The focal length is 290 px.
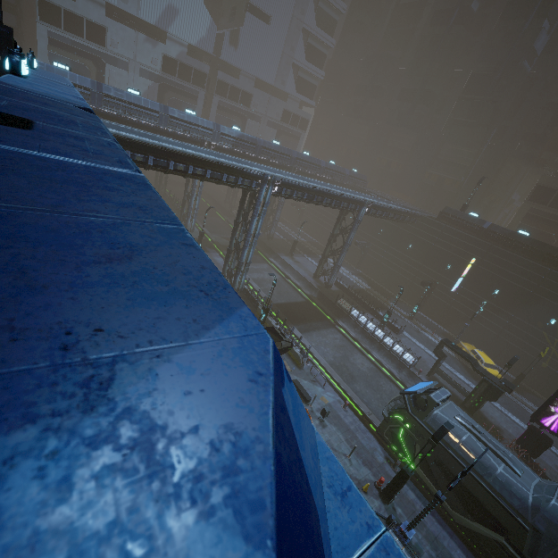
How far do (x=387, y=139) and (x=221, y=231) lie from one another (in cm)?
4102

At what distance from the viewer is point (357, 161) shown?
66139 millimetres

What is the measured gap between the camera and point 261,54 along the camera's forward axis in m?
55.2

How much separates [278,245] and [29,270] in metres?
45.7

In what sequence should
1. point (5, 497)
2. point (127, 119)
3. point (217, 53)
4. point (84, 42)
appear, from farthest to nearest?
1. point (217, 53)
2. point (84, 42)
3. point (127, 119)
4. point (5, 497)

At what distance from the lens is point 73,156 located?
1.93 meters

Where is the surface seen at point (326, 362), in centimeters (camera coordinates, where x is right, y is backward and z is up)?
(404, -2438, -718)

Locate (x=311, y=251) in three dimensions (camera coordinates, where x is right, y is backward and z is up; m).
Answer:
(5.55, -49.28, 4.75)

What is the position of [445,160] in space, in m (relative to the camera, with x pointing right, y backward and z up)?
(30.17, -51.74, 21.54)

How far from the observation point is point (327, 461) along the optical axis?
1489mm

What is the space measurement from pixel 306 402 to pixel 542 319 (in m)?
29.0

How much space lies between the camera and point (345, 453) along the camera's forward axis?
55.3ft

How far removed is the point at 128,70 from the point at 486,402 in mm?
64531

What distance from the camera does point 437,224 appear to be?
127 ft

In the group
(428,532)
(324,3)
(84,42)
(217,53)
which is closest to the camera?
(428,532)

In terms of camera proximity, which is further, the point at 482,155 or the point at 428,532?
the point at 482,155

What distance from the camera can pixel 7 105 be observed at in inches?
108

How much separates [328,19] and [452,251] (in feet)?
183

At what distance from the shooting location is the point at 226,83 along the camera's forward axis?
2158 inches

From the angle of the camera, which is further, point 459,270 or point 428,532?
point 459,270

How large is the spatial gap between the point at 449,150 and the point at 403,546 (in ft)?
188

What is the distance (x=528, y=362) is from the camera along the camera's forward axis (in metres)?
31.4

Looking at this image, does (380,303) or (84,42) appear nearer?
(380,303)
